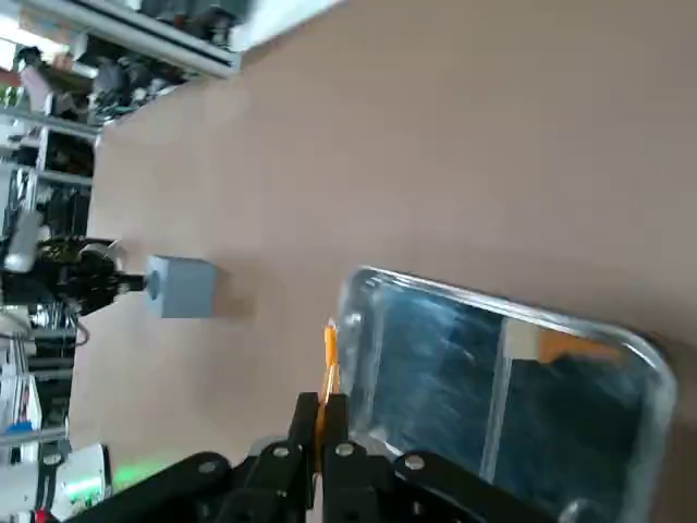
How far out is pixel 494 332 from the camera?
31.1 centimetres

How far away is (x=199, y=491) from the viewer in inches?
3.74

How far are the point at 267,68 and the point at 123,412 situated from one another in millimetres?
905

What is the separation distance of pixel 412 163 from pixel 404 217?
50mm

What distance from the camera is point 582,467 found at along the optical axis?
25.7cm

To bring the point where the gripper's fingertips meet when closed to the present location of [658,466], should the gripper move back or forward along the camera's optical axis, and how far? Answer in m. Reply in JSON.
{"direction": "forward", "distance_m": 0.060}

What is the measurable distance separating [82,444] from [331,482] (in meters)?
1.642

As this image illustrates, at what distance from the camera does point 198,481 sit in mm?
96

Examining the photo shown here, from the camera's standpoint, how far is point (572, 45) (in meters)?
0.285

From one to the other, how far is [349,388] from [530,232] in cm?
23.0

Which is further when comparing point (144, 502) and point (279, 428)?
point (279, 428)

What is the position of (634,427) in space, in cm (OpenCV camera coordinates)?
(16.2, 9.3, 23.7)

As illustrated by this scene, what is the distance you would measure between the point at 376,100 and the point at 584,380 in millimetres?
319

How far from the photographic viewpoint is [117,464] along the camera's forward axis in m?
1.049

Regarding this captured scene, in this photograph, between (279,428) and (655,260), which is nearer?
(655,260)

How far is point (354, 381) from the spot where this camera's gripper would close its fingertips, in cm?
26.9

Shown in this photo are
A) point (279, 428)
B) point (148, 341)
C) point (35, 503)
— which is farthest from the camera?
point (35, 503)

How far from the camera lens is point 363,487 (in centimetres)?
8.7

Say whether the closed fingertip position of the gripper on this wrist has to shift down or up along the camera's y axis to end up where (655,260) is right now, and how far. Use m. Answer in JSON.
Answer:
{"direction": "up", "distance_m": 0.056}

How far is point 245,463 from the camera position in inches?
4.44

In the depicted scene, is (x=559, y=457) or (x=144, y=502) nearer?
(x=144, y=502)

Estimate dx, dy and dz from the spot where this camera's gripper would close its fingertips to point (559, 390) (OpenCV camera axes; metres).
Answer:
(0.144, 0.028, 0.117)

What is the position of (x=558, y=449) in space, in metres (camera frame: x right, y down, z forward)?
(0.134, 0.120, 0.270)

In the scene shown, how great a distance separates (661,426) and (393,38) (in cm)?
38.9

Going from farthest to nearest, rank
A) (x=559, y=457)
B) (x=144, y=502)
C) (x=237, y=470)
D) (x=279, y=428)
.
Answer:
(x=279, y=428), (x=559, y=457), (x=237, y=470), (x=144, y=502)

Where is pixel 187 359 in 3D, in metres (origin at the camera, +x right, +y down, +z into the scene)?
(-0.292, 0.172, 0.757)

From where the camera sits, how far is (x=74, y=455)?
42.82 inches
